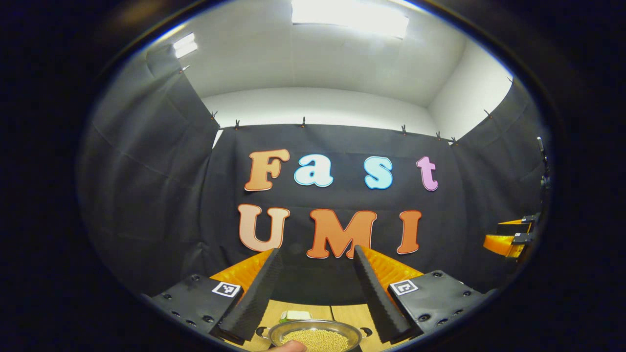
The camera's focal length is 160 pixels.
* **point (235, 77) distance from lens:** 1.81 metres
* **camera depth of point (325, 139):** 0.97 metres
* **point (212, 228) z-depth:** 0.76 metres
